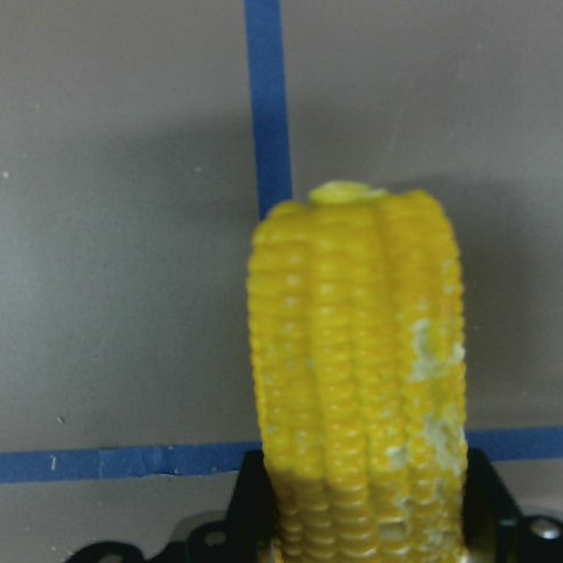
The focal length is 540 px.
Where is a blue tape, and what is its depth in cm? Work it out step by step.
Pixel: (271, 137)
Opposite edges: (251, 109), (286, 106)
Apparent size = sqrt((286 - 251)^2 + (109 - 106)^2) = 35 px
True size: about 1.0 cm
Distance = focal length * true size / apparent size = 540 * 1.0 / 35 = 15.4 cm
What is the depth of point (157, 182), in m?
0.16
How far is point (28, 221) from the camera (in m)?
0.16
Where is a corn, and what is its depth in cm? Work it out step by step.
Pixel: (357, 287)
Opposite edges: (255, 376), (463, 370)
Apparent size = sqrt((463 - 255)^2 + (376 - 370)^2) = 208 px
True size: about 4.7 cm
Distance = focal length * true size / apparent size = 540 * 4.7 / 208 = 12.2 cm
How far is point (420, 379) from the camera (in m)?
0.12
